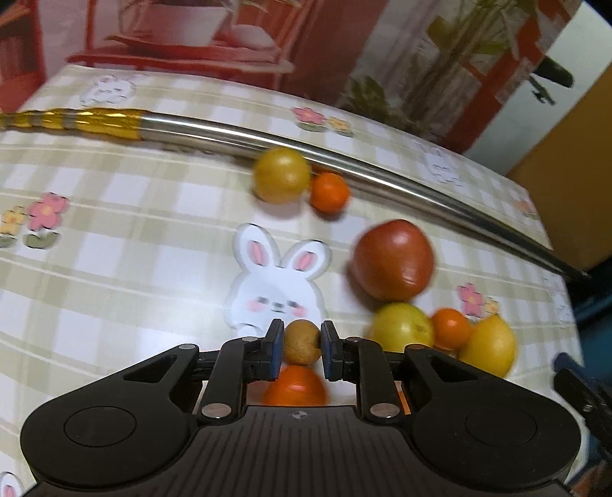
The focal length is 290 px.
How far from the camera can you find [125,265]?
0.578ft

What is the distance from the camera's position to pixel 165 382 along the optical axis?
69 millimetres

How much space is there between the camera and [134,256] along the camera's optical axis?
0.594ft

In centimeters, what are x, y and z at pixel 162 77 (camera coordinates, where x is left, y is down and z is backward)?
(18.2, -24.0, -29.0)

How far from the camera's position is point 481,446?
1.62 inches

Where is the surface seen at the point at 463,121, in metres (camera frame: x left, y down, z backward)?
(-0.394, -0.332, -0.554)

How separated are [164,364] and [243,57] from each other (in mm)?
537

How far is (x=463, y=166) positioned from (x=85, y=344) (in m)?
0.54

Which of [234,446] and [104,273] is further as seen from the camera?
[104,273]

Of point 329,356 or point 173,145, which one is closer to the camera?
point 329,356

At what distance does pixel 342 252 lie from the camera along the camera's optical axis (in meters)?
0.24

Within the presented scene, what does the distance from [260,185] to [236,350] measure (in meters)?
0.15

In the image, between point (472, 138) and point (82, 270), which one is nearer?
point (82, 270)

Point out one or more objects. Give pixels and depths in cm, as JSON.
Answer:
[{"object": "orange", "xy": [293, 386], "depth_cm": 14.8}, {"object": "small brown fruit", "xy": [302, 341], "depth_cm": 15.4}]

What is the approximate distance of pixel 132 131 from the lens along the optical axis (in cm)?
21.1

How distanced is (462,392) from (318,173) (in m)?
0.23

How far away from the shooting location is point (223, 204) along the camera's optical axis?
8.84 inches

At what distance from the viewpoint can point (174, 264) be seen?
18.9cm
